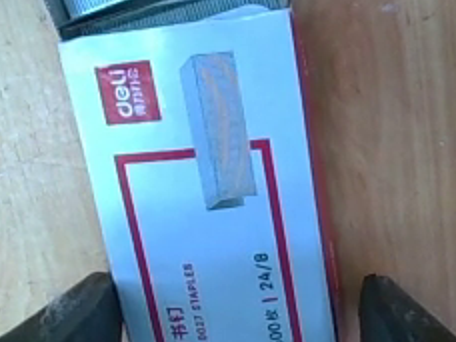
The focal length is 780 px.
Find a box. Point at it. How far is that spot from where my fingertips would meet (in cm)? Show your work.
Where the fingertips would meet: at (238, 293), depth ≈ 14.9 cm
Box: at (187, 111), depth ≈ 12.6 cm
Forward = object depth - fingertip depth = 12.6 - 14.9 = -2.3 cm
Right of the fingertips ≈ -0.7 cm
Down from the fingertips ≈ -3.2 cm
Distance = sqrt(forward^2 + right^2 + down^2) = sqrt((-2.3)^2 + (-0.7)^2 + (-3.2)^2) = 4.0 cm
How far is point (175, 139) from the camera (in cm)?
12.8
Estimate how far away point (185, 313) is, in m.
0.139
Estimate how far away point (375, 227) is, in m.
0.146
